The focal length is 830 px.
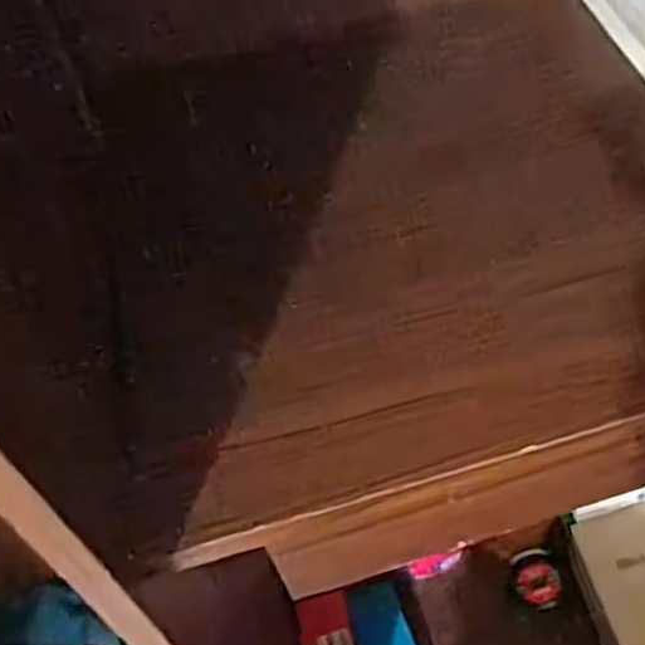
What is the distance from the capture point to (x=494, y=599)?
0.745m

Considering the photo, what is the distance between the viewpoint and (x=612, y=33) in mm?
505

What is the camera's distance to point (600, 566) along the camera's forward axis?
0.670 meters

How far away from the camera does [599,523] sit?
68.6 cm

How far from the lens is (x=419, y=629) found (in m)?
0.735

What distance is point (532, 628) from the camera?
2.369ft

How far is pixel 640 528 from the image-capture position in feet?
2.213

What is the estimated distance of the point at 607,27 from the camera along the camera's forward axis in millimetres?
511
